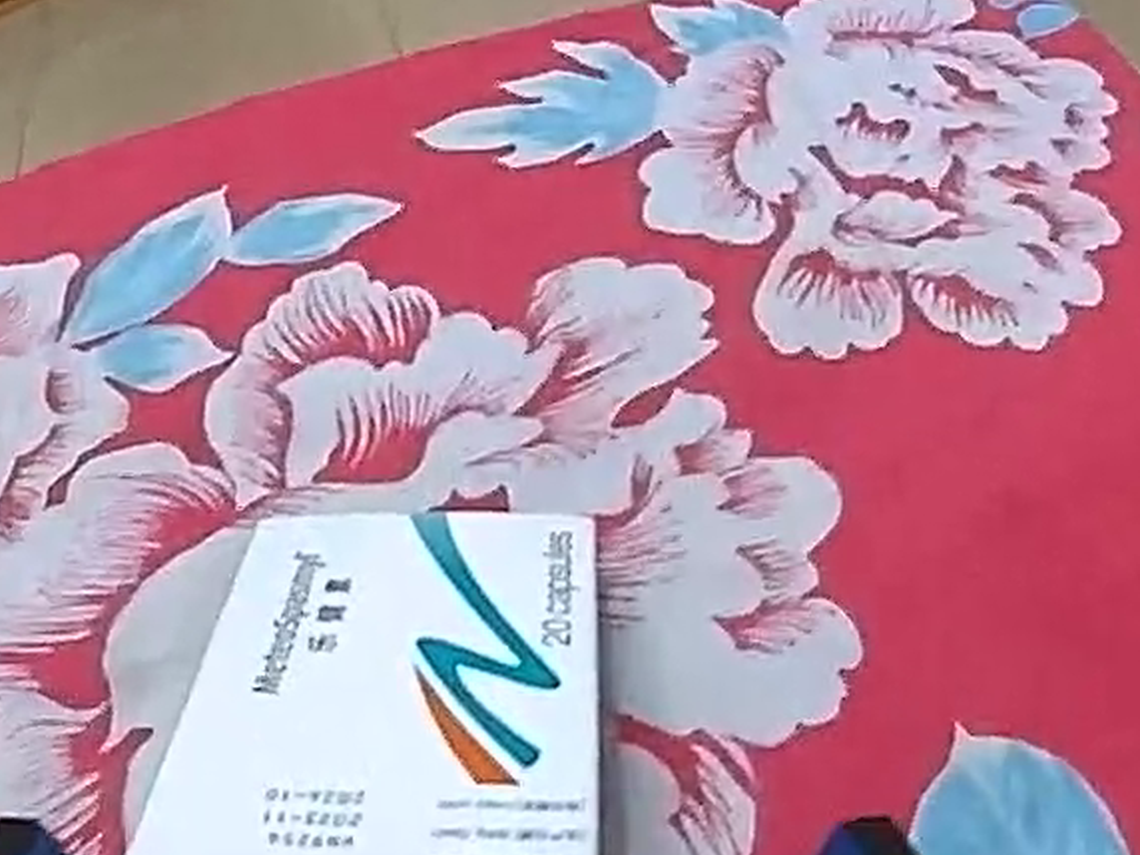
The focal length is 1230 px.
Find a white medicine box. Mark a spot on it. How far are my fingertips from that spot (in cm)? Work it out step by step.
Where the fingertips would meet: pixel (444, 852), depth ~ 12.9 cm
White medicine box: pixel (379, 828), depth ~ 12.2 cm
Forward = object depth - fingertip depth = 12.2 - 12.9 = -0.7 cm
Right of the fingertips ~ -0.7 cm
Down from the fingertips ~ -0.5 cm
Total distance = sqrt(forward**2 + right**2 + down**2) = sqrt((-0.7)**2 + (-0.7)**2 + (-0.5)**2) = 1.1 cm
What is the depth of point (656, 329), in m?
0.22
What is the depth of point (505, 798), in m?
0.12
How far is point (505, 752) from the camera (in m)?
0.13
